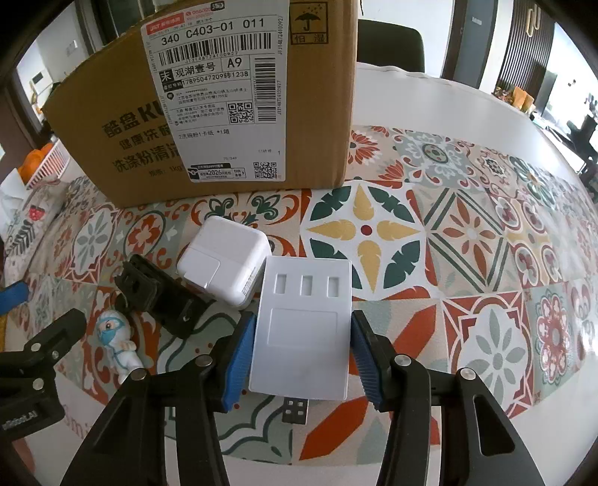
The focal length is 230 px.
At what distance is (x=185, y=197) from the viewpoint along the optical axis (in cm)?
18.2

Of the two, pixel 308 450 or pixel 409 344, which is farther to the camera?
pixel 409 344

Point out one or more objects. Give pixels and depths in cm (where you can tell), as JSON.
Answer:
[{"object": "white hub", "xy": [304, 329], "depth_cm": 11.1}, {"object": "mat", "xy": [467, 262], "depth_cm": 13.9}, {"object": "box", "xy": [123, 123]}]

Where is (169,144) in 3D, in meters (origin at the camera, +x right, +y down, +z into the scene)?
(-0.090, -0.077, 0.124)

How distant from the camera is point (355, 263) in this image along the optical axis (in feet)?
0.475

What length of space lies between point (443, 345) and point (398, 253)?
0.224 feet

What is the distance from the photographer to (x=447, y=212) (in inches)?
6.31

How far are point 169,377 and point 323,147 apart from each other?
14.7 cm

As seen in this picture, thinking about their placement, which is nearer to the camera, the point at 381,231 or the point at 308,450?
the point at 308,450

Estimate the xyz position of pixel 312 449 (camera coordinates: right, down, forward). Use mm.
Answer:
(6, 106, 95)

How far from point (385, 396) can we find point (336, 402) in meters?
0.059

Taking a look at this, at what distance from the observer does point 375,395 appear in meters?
0.068

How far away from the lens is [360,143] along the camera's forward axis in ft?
0.666

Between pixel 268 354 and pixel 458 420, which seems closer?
pixel 458 420

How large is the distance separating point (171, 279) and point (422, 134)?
0.285 m

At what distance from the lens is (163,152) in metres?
0.130

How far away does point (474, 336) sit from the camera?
0.377 ft

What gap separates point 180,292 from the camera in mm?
119
